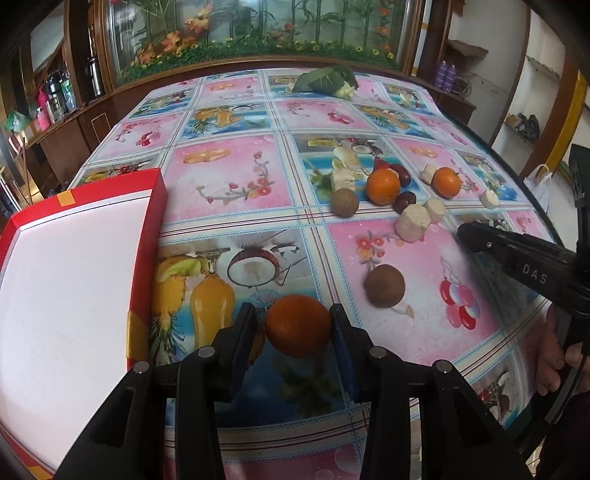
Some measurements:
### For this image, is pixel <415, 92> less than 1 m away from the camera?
Yes.

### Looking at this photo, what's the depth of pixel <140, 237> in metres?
Approximately 0.117 m.

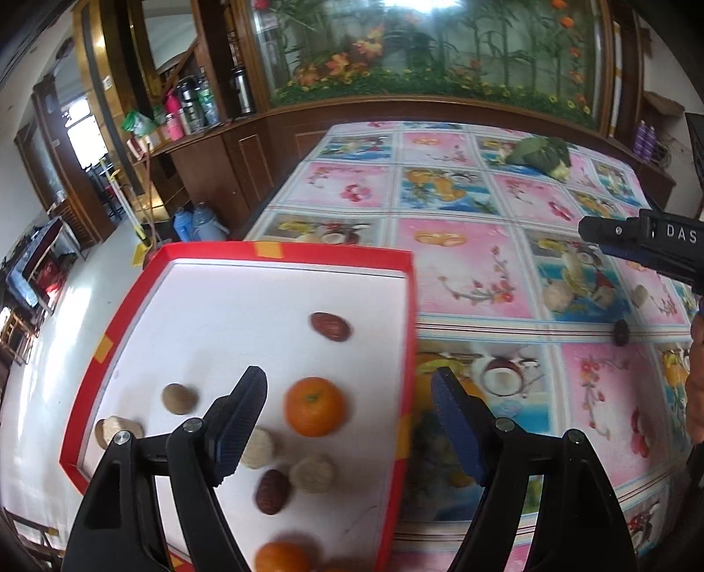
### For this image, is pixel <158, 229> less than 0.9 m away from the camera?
No.

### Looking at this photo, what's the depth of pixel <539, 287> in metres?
Approximately 0.204 m.

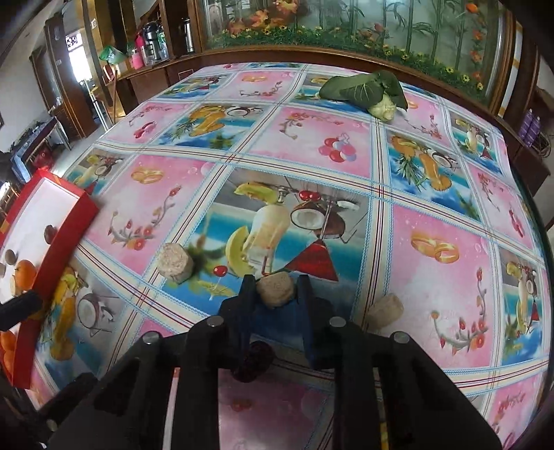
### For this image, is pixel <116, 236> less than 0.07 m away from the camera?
No.

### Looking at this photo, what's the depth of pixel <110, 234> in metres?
Approximately 0.156 m.

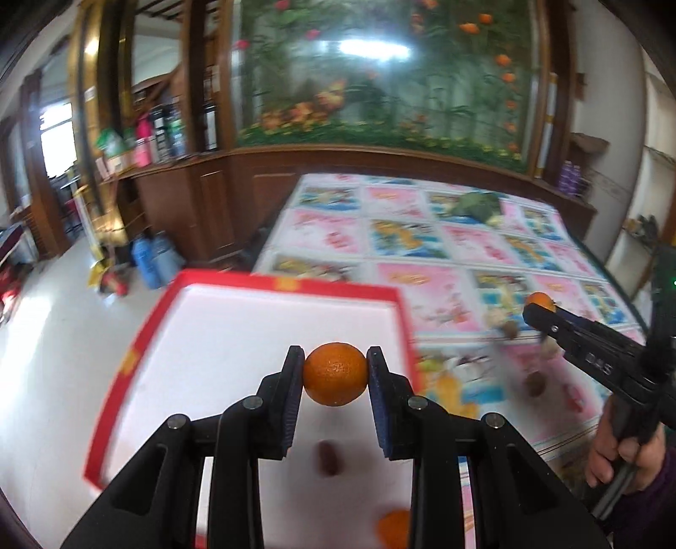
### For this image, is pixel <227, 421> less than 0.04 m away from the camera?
No.

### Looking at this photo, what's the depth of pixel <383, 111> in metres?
Approximately 1.124 m.

